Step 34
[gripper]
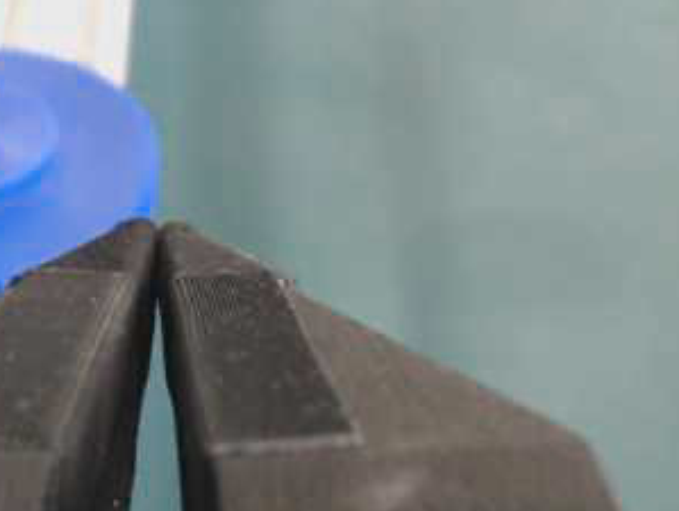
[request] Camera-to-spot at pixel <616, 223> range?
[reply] 16.1 in
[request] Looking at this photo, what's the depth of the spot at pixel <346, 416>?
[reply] 3.8 in
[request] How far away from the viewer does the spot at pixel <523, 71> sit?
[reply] 17.9 in
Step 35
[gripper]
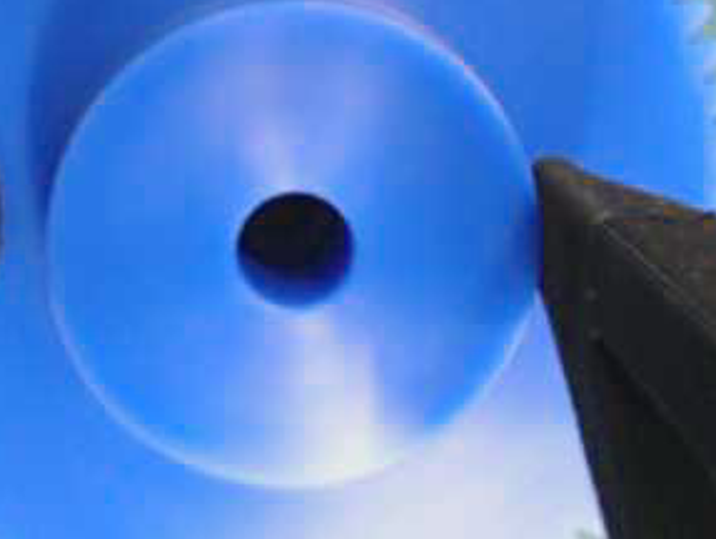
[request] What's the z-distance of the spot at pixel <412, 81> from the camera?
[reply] 6.1 in
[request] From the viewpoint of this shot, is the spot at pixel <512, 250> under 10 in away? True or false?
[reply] true
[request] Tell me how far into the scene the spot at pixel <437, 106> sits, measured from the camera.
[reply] 6.2 in
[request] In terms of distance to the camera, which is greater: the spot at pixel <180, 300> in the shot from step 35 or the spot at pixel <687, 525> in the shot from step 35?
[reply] the spot at pixel <180, 300> in the shot from step 35
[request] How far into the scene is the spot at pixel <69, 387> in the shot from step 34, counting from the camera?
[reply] 3.9 in
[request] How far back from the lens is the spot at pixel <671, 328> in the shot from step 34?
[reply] 15.1 in
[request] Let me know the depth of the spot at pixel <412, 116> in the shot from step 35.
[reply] 6.2 in
